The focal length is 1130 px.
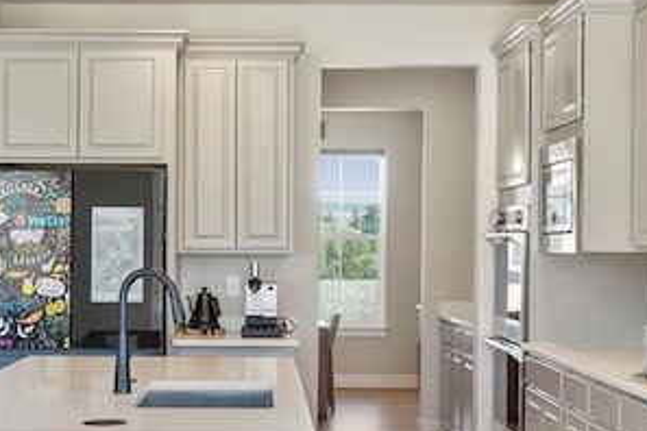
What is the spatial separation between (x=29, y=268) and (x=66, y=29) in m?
1.37

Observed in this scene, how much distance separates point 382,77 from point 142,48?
3.29 m

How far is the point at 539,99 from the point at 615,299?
3.48 feet

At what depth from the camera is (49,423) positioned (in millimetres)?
2810

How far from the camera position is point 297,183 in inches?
250

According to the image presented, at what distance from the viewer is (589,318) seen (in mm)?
5584

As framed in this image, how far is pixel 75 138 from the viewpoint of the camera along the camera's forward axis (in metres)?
5.69

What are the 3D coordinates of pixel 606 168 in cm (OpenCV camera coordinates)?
(123, -20, 501)

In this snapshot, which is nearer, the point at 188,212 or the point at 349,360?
the point at 188,212

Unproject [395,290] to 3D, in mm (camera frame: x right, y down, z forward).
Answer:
(708, 746, 11239)

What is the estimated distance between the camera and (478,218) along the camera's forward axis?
646 cm

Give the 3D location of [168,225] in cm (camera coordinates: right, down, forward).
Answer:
(-79, 5, 572)

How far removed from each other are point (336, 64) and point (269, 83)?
564 millimetres

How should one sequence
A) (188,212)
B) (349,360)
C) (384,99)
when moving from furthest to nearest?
(349,360), (384,99), (188,212)

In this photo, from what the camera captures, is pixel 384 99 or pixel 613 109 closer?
pixel 613 109

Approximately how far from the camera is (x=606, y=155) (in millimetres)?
5016

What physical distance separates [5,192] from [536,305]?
8.82 ft

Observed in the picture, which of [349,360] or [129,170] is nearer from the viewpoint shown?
[129,170]

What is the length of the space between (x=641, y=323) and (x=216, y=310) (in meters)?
2.19

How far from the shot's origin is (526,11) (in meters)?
6.43

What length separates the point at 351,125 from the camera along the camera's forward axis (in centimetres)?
1123

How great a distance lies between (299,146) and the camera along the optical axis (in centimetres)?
636

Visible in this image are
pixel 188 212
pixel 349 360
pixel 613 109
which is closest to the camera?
pixel 613 109
